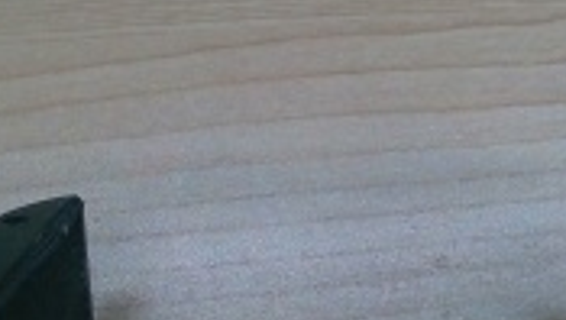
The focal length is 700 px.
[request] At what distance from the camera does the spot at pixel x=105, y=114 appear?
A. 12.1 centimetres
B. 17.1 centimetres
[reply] A. 12.1 centimetres
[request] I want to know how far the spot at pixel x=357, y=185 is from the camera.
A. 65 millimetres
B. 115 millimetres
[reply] B. 115 millimetres
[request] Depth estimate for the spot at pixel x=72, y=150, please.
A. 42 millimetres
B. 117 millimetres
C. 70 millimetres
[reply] B. 117 millimetres
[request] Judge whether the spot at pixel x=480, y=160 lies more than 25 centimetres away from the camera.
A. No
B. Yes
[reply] A. No
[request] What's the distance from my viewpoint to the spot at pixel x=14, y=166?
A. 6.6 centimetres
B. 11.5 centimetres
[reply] B. 11.5 centimetres
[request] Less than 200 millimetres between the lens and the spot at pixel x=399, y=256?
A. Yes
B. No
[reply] A. Yes
